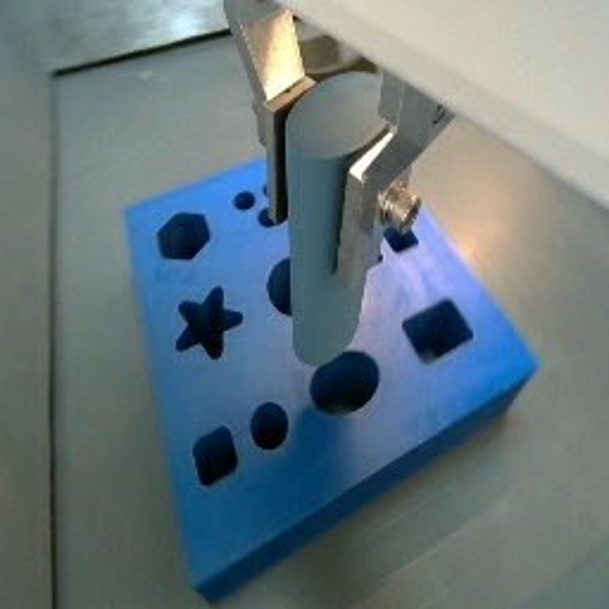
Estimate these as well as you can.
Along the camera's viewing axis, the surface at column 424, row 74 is 2.8 inches out.
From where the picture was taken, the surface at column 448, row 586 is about 8.8 inches away.
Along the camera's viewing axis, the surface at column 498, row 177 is 15.9 inches out.
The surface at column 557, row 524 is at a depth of 9.4 inches.
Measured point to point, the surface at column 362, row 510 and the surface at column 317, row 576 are 1.7 inches apart.
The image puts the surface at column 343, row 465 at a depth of 8.2 inches.
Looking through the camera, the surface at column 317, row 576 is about 8.9 inches away.
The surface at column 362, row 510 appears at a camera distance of 9.6 inches.
